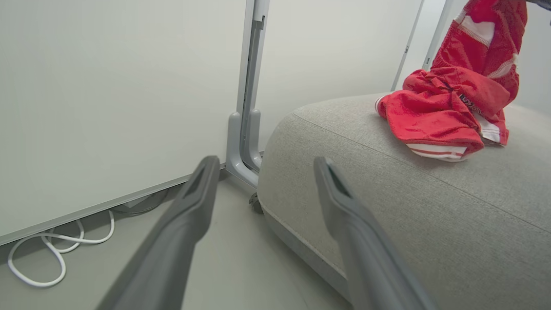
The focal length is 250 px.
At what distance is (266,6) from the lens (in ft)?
2.077

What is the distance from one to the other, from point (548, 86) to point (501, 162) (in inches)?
42.81

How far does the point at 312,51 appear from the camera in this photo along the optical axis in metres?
0.839

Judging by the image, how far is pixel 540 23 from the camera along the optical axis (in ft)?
3.080

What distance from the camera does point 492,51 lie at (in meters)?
0.368

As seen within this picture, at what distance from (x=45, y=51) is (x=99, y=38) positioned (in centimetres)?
8.2

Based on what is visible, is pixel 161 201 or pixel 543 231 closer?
pixel 543 231

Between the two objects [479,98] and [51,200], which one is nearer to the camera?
[479,98]

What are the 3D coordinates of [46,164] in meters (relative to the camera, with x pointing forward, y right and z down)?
(0.441, -0.415, 0.018)

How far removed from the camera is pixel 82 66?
417 mm

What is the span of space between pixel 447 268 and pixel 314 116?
11.79 inches

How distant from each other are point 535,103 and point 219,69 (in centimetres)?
130.5

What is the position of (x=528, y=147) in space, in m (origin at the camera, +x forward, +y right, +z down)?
(0.385, 0.404, -0.011)

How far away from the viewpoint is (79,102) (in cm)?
43.7

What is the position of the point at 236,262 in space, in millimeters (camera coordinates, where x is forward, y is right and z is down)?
(563, -85, 238)

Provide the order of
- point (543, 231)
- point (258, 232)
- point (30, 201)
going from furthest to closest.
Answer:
point (258, 232) > point (30, 201) > point (543, 231)

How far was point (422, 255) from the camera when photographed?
0.320 m

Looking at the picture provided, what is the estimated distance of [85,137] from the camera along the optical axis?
0.470m

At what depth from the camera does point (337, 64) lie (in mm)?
981

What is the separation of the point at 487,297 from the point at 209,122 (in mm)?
620

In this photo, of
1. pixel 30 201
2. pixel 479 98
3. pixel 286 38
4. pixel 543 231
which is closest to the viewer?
pixel 543 231

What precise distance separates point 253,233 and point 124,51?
490mm

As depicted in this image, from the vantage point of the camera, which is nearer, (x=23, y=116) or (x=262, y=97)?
(x=23, y=116)
